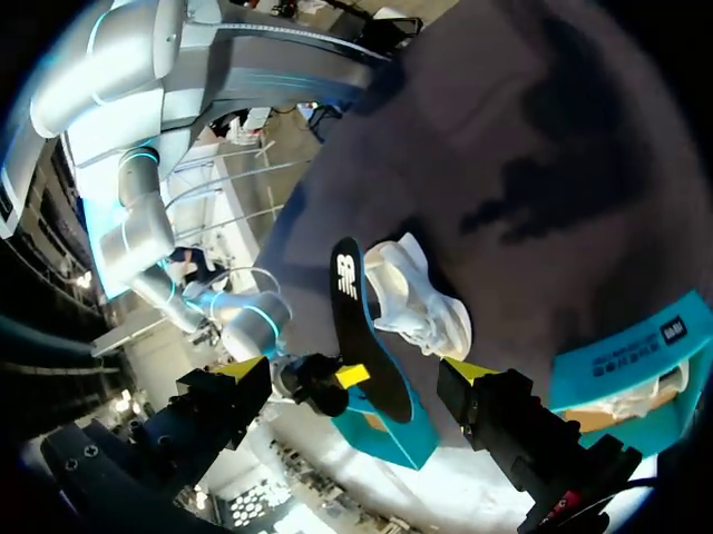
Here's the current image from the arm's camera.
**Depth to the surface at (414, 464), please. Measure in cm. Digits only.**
51.7

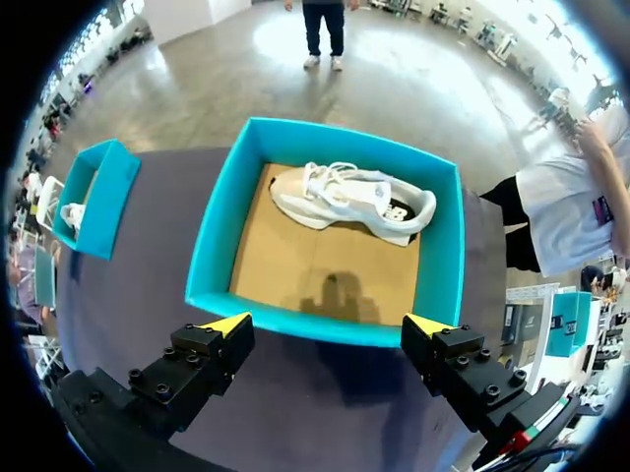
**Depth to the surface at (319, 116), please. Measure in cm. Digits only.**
142.9

